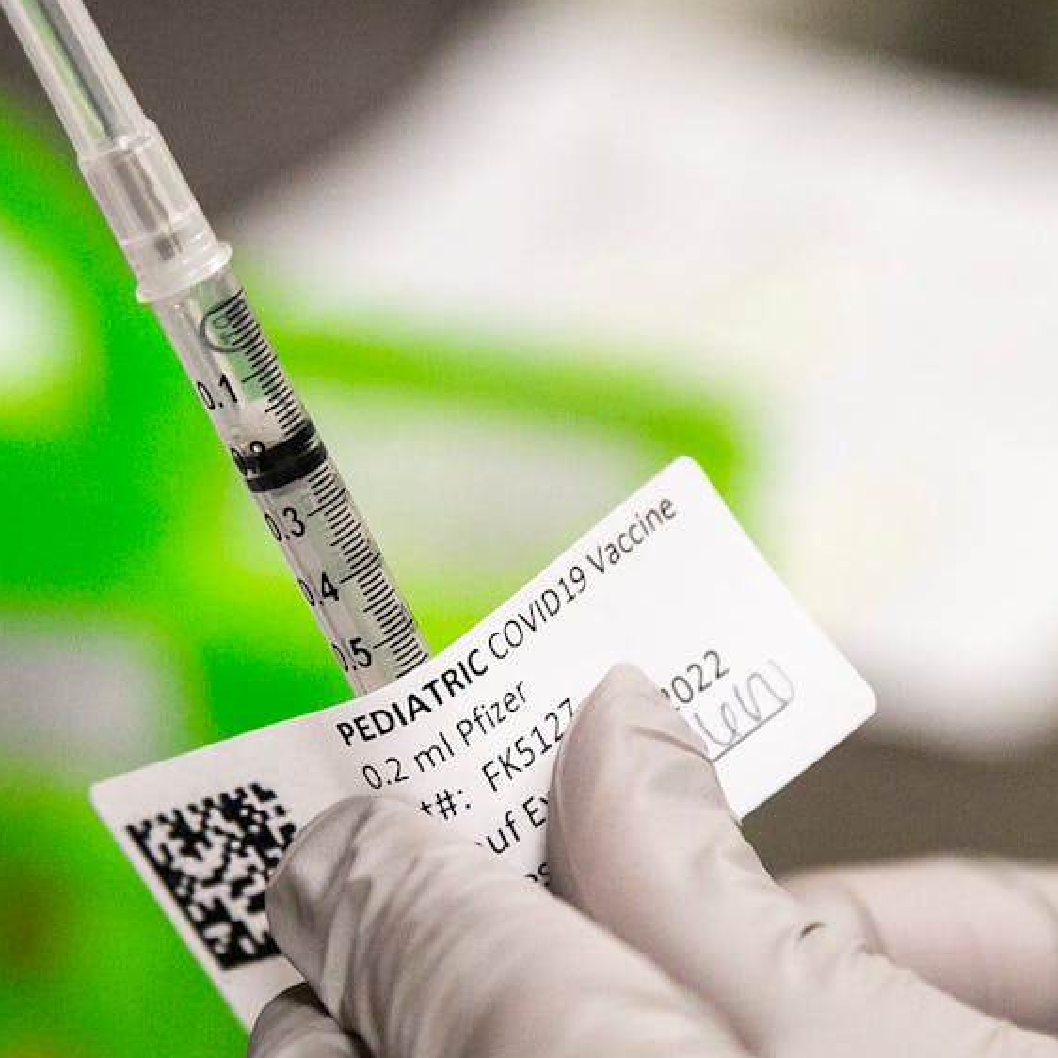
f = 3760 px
length (the white label located at 499,723) - 0.05 meters
the syringe located at 168,245–the white label located at 499,723 distance - 0.04 meters
